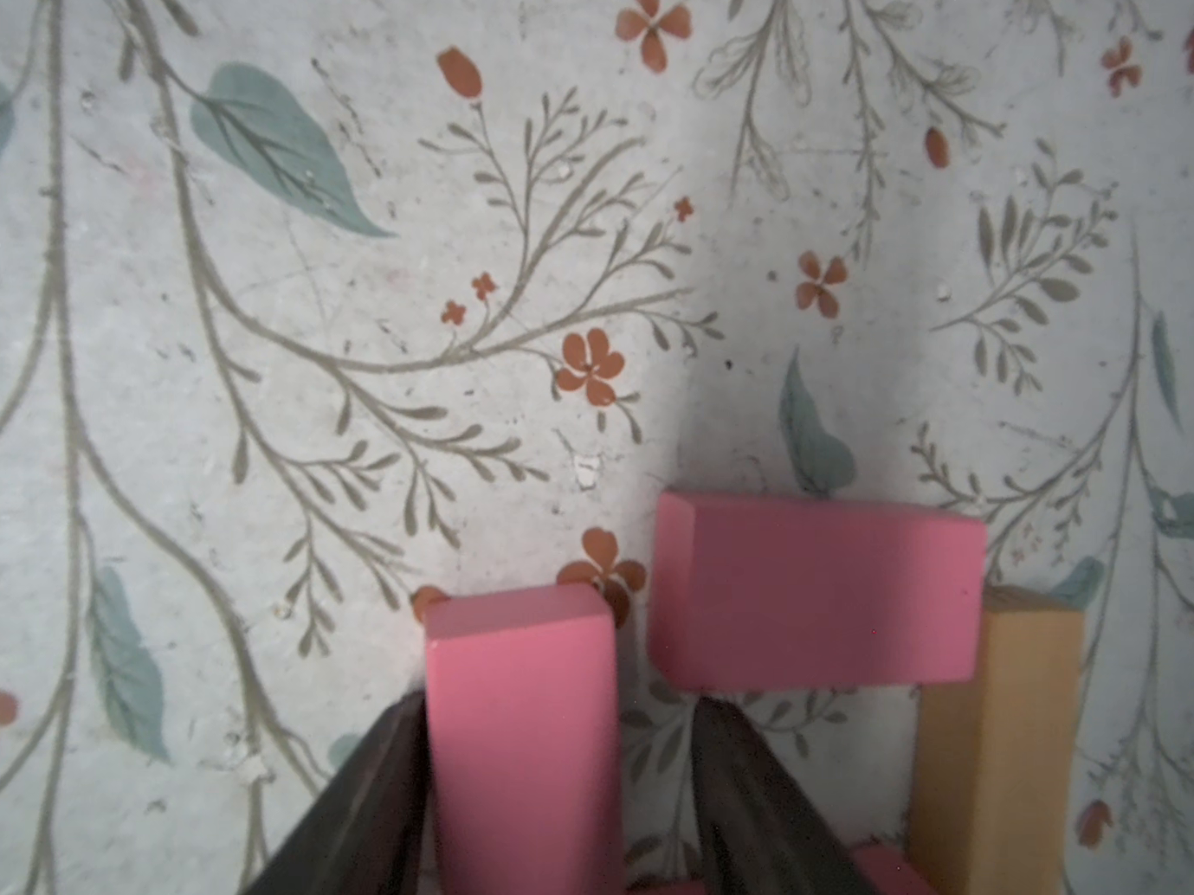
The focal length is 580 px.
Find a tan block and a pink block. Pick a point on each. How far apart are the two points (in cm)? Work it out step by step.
Tan block: at (1000, 724), depth ~ 11.2 cm
Pink block: at (520, 652), depth ~ 8.3 cm
Difference in the image plane ~ 9.4 cm
Depth difference = 11.2 - 8.3 = 2.9 cm
Total distance = sqrt(difference in the image plane**2 + depth difference**2) = sqrt(9.4**2 + 2.9**2) = 9.8 cm
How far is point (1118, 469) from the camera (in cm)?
13.7
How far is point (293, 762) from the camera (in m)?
0.093
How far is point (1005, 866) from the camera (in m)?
0.114
